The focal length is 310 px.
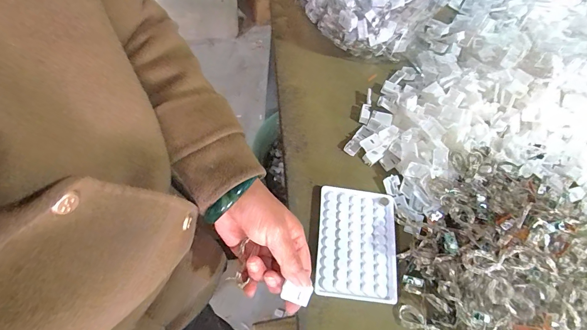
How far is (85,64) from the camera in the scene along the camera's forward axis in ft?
0.682

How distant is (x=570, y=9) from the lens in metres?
0.565

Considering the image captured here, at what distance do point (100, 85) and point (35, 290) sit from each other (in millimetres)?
134

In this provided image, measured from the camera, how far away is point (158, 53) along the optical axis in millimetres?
300

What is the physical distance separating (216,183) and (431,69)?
1.271 ft

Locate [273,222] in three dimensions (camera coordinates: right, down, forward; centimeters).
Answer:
(-1.8, 5.3, 28.5)

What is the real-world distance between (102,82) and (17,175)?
8.5cm

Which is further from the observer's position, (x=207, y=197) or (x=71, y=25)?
(x=207, y=197)

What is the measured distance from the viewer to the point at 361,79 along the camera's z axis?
496mm

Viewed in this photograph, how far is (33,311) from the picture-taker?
16.1 centimetres

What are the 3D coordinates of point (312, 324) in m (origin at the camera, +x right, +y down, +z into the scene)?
(0.020, 0.173, 0.339)

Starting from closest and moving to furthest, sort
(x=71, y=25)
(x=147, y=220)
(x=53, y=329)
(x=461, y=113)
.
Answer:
(x=53, y=329)
(x=71, y=25)
(x=147, y=220)
(x=461, y=113)

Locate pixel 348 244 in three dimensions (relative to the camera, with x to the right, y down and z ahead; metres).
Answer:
(0.066, 0.095, 0.374)

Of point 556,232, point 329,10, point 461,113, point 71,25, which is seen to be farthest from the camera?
point 329,10

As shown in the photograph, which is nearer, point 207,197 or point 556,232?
point 207,197

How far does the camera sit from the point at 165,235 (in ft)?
0.783

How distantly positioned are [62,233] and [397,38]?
1.596 feet

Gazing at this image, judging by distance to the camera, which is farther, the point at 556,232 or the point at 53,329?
the point at 556,232

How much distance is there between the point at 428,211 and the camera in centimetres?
39.6

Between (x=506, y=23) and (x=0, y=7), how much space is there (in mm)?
667

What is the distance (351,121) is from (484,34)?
0.268m

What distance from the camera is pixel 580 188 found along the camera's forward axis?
43.7cm

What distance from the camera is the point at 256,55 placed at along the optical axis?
1.478 m
